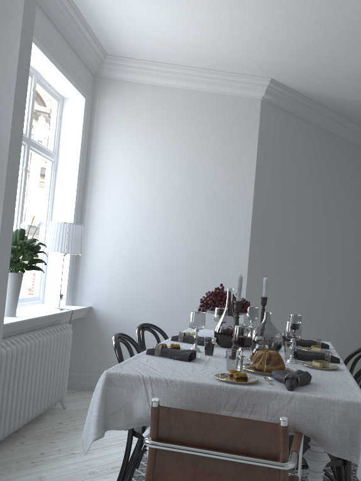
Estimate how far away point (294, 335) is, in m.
2.873
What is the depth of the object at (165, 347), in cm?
296.9
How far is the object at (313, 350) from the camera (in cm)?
344.1
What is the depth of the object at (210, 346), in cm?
292.6
